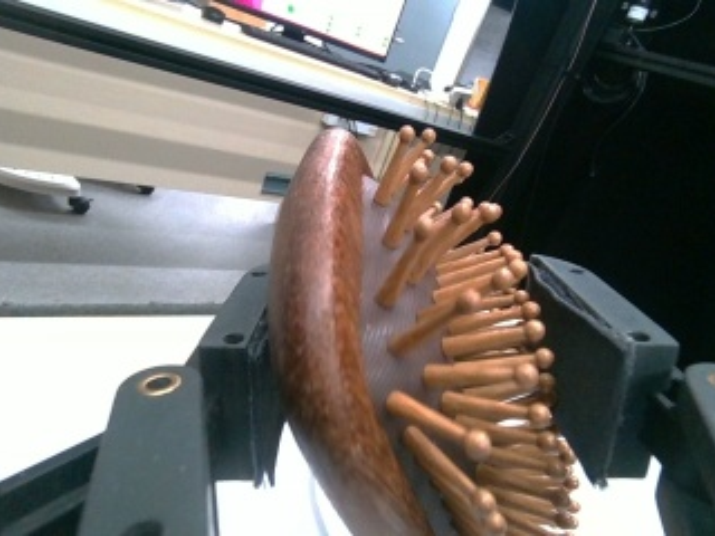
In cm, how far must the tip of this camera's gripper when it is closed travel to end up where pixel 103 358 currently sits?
26.6

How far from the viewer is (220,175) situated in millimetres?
1337

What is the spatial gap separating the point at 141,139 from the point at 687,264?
1354 millimetres

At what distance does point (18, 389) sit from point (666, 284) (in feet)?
4.344

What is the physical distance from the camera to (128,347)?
32.7 cm

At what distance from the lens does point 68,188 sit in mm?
1593

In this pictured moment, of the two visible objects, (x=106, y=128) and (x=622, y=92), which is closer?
(x=106, y=128)

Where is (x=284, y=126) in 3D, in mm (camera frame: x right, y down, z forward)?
(-198, -389, 1330)

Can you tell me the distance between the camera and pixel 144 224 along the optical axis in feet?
5.576

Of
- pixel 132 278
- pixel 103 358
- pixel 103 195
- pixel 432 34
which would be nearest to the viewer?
pixel 103 358

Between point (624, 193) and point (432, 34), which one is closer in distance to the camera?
point (624, 193)

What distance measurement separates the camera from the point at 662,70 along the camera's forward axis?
1.120 m

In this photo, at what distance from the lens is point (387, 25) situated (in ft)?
5.243

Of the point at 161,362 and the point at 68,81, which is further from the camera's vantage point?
the point at 68,81

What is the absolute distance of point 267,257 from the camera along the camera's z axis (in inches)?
70.63

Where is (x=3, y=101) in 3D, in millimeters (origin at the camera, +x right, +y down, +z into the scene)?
(-747, -352, 1021)

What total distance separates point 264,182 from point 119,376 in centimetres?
115.7

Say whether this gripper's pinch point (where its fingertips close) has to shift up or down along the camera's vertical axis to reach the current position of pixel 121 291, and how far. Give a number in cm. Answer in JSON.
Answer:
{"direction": "down", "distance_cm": 5.7}

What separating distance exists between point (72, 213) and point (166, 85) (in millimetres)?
711

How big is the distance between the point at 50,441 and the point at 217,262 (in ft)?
4.750

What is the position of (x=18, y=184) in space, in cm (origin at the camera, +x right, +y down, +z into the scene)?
(-105.7, -26.2, 151.1)

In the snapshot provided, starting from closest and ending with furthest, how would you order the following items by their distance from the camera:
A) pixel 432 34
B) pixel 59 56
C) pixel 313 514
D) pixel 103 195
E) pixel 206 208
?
pixel 313 514 → pixel 59 56 → pixel 103 195 → pixel 206 208 → pixel 432 34

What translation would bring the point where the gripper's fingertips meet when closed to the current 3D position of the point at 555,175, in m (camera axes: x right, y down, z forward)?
(0.554, -0.272, 1.264)

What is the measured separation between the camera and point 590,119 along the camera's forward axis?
1.316 m

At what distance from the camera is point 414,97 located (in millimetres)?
1453

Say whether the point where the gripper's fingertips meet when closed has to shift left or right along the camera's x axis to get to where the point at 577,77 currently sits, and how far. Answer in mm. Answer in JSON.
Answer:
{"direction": "right", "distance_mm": 557}

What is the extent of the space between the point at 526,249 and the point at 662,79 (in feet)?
1.821
